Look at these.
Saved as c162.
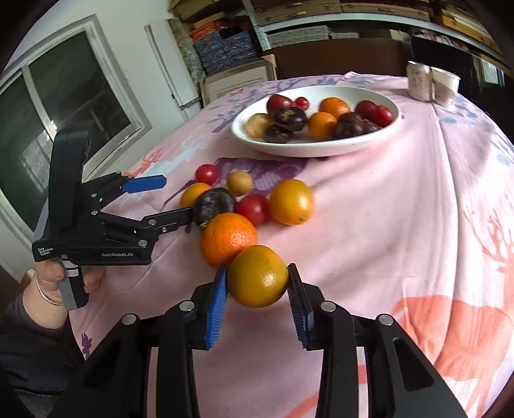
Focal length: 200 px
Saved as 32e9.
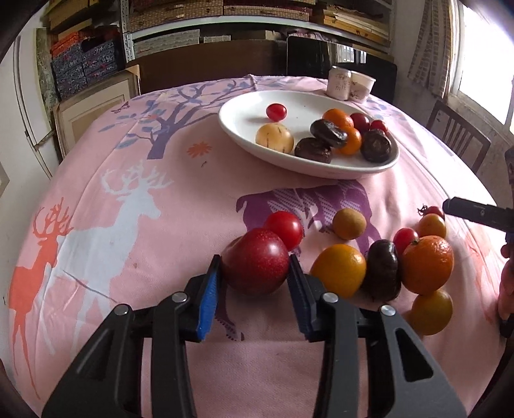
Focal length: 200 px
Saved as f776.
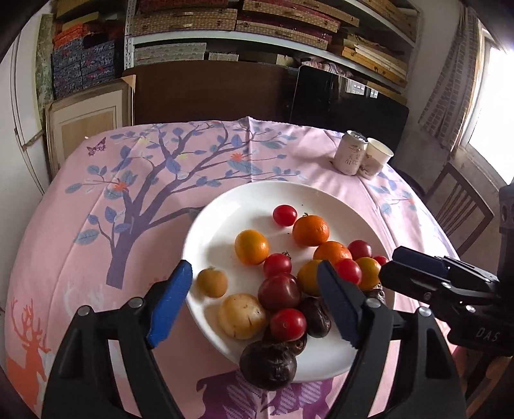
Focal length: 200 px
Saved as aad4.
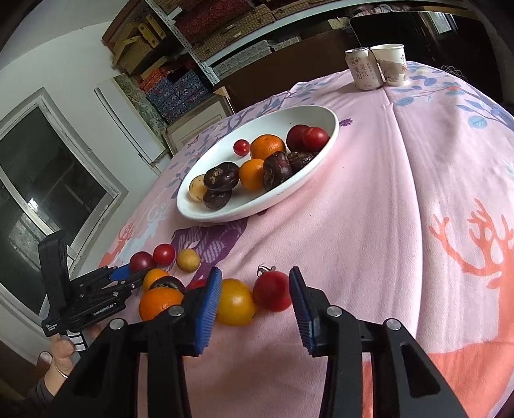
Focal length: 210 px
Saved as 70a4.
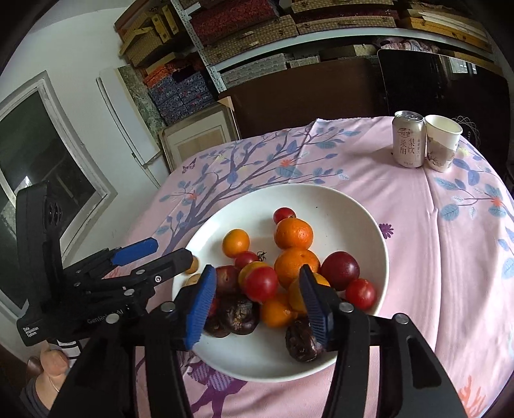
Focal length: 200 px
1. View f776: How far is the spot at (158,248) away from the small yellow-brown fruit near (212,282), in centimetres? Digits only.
9.5
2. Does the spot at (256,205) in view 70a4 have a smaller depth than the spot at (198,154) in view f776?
yes
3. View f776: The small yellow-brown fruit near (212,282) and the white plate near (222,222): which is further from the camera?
white plate
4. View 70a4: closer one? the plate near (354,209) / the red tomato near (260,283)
red tomato
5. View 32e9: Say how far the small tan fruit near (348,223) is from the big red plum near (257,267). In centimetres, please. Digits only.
8.7
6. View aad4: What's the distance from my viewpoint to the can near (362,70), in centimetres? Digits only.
29.4
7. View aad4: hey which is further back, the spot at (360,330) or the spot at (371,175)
spot at (371,175)
